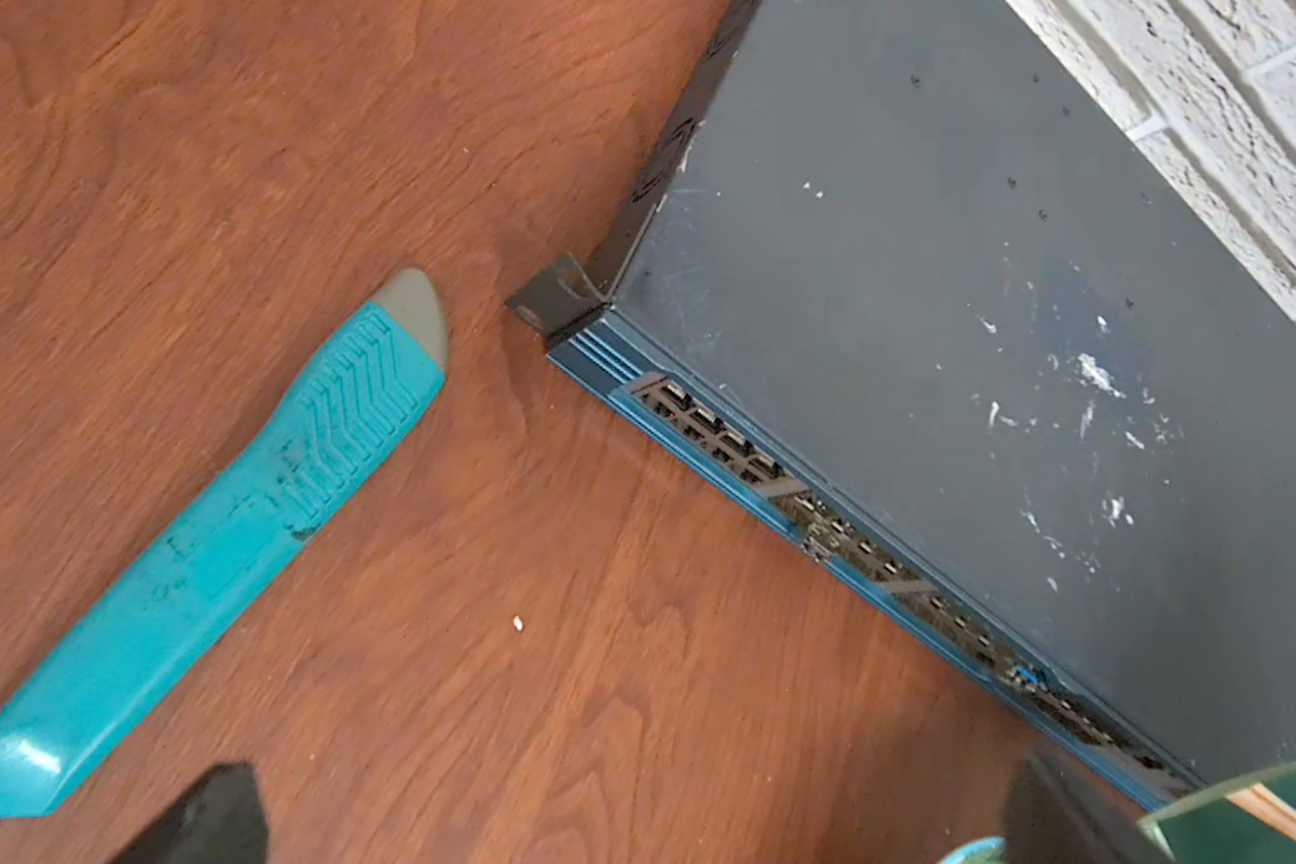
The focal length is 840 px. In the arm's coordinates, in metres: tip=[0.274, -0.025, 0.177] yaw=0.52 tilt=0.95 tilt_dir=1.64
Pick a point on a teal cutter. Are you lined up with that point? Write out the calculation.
Teal cutter: at (373, 377)
Where the gripper would land if lowered straight down: (321, 701)
Gap right in the picture ≈ 0.001 m
Gap up in the picture ≈ 0.082 m
Picture right, in the arm's axes = (cos(yaw), sin(yaw)) = (cos(0.52), sin(0.52)) = (0.868, 0.497)
Picture up, in the arm's axes = (-sin(yaw), cos(yaw)) = (-0.497, 0.868)
Move = gap right × picture right + gap up × picture up = 0.001 × (0.868, 0.497) + 0.082 × (-0.497, 0.868) = (-0.040, 0.072) m
Target = tip + move = (0.274, -0.025) + (-0.040, 0.072) = (0.234, 0.047) m
Length of the move = √((-0.040)² + 0.072²) = 0.082 m
Lined up (within 0.02 m)? 0.082 ≥ 0.02, so no
